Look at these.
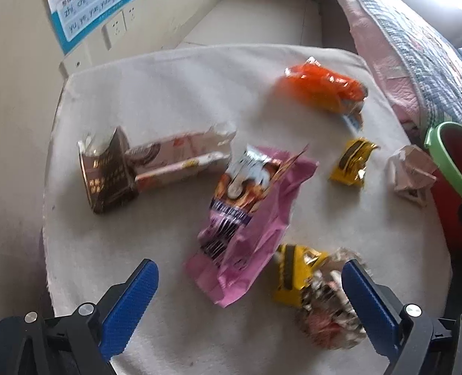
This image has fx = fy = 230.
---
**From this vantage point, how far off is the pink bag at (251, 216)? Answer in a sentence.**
The estimated depth of the pink bag at (251, 216) from the camera is 17.4 cm.

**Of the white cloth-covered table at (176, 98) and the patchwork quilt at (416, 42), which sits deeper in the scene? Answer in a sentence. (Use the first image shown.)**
Depth comparison of the white cloth-covered table at (176, 98) and the patchwork quilt at (416, 42): the farther is the patchwork quilt.

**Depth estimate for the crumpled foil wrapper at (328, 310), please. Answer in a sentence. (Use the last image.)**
The camera sees the crumpled foil wrapper at (328, 310) at a depth of 14.8 cm.

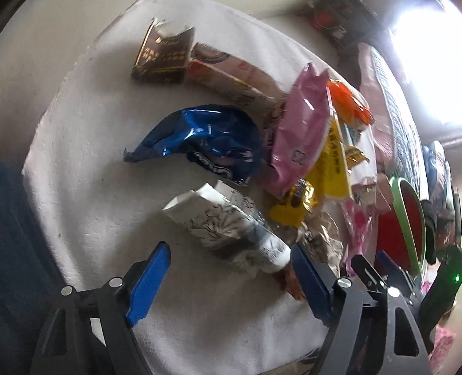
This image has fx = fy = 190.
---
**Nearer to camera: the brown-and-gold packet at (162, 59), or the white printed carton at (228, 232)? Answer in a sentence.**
Between the brown-and-gold packet at (162, 59) and the white printed carton at (228, 232), the lens is nearest to the white printed carton.

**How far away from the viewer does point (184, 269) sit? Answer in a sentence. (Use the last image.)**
Measured from the camera, point (184, 269) is 13.8 cm away.

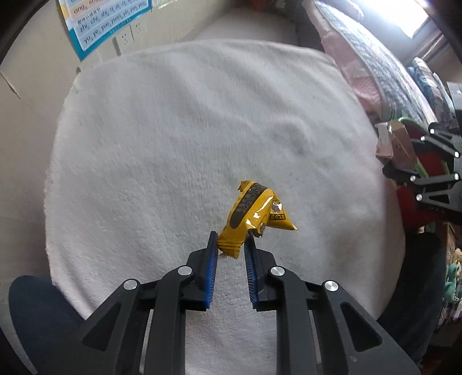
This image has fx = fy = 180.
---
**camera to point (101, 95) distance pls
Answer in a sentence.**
The distance from the camera to point (101, 95) is 17.3 cm.

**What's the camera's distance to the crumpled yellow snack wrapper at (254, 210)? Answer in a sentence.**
As far as I can tell, the crumpled yellow snack wrapper at (254, 210) is 11.5 cm from the camera.

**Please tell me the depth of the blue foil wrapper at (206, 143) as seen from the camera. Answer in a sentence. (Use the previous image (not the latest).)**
The distance between the camera and the blue foil wrapper at (206, 143) comes out to 13.3 cm.

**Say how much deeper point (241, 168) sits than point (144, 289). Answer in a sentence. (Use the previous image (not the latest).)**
With point (144, 289) set to zero depth, point (241, 168) sits at 8.1 cm.

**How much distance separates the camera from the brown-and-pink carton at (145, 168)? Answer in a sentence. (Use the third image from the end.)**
In camera coordinates, the brown-and-pink carton at (145, 168) has a depth of 20.0 cm.

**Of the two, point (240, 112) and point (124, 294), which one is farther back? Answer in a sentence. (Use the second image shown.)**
Comparing point (240, 112) with point (124, 294), the object at greater depth is point (240, 112).

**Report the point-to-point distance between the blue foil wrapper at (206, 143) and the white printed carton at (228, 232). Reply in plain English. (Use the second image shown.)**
Straight-line distance, the blue foil wrapper at (206, 143) to the white printed carton at (228, 232): 6.5 cm.

